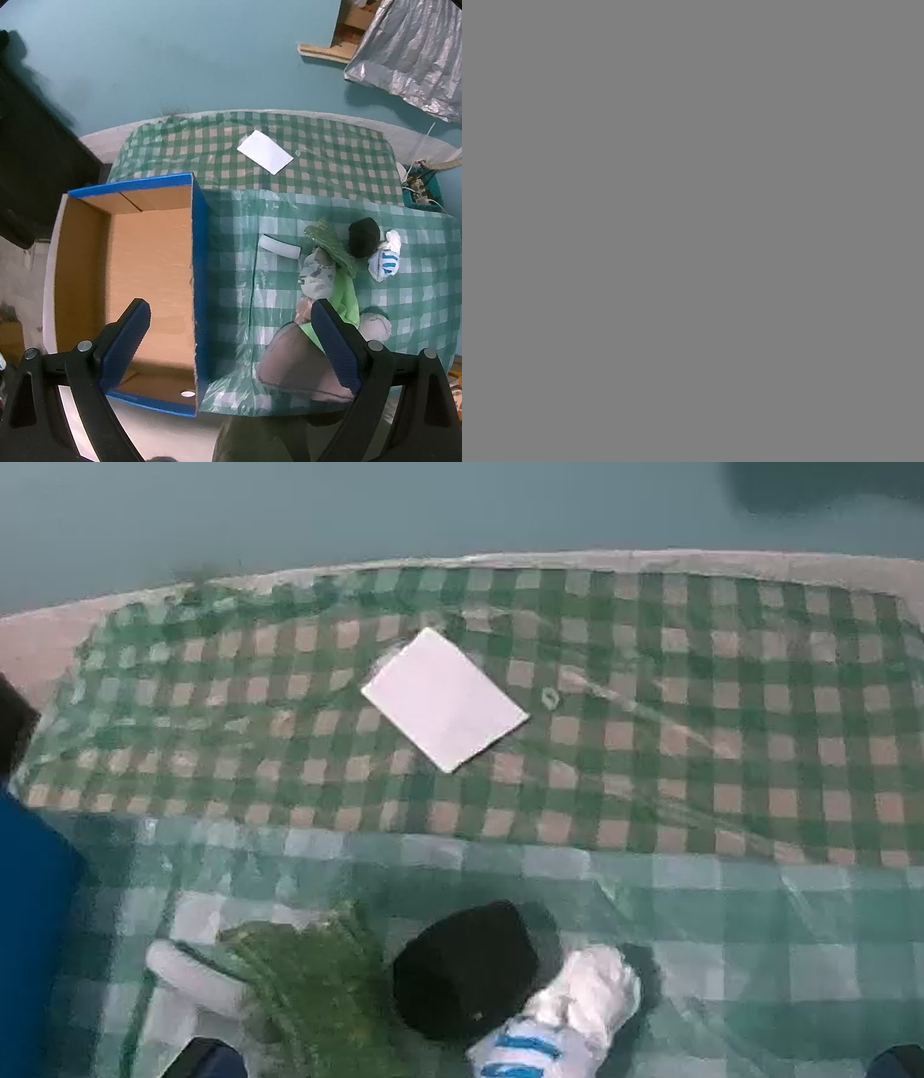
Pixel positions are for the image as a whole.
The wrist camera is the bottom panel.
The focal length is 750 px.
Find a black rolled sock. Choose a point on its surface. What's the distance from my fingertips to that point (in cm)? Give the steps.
Where the fingertips would meet: at (559, 1045), depth ≈ 12.9 cm
Black rolled sock: at (463, 973), depth ≈ 32.3 cm
Forward = object depth - fingertip depth = 32.3 - 12.9 = 19.4 cm
Right of the fingertips ≈ -4.0 cm
Down from the fingertips ≈ 2.2 cm
Total distance = √(forward² + right² + down²) = √(19.4² + (-4.0)² + 2.2²) = 19.9 cm
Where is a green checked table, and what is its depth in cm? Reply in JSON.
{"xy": [827, 979], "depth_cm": 35.4}
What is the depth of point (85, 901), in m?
0.403
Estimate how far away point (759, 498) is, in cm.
77.6
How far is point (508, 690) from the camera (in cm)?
84.6
